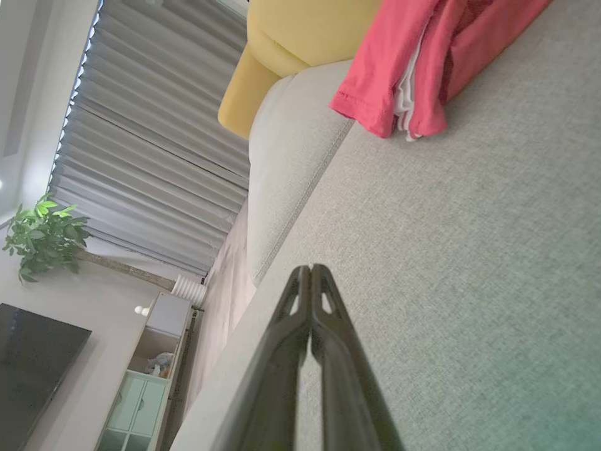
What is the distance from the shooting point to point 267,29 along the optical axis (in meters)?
1.298

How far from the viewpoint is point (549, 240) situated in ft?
0.401

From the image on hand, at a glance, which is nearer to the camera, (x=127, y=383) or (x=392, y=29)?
(x=392, y=29)

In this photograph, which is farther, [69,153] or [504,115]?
[69,153]

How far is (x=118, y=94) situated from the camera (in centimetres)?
327.4

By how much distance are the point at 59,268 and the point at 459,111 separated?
385.6 cm

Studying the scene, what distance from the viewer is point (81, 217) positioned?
305.0 centimetres

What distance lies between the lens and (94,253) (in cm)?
322.6

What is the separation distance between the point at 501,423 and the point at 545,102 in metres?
0.151

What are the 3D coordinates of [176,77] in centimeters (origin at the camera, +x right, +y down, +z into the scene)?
(-127.3, -151.5, 328.9)

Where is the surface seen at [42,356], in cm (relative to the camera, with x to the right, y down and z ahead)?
(-191.3, 97.0, 219.3)

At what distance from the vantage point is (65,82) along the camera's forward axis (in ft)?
10.325

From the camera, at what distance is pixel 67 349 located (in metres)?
2.333

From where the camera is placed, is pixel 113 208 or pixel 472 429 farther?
pixel 113 208

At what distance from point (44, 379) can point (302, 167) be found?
102.42 inches

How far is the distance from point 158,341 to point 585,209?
10.072 ft

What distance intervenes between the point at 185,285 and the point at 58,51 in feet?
8.491

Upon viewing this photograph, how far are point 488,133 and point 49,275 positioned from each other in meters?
3.788

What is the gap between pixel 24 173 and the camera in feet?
11.142

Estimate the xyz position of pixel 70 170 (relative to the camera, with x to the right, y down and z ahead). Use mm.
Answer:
(-2566, -610, 3494)

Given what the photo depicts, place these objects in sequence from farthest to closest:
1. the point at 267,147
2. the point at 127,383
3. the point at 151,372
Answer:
the point at 151,372 > the point at 127,383 > the point at 267,147

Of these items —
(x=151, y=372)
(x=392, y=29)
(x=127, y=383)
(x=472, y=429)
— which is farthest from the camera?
(x=151, y=372)

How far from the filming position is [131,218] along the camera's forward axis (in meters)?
3.776
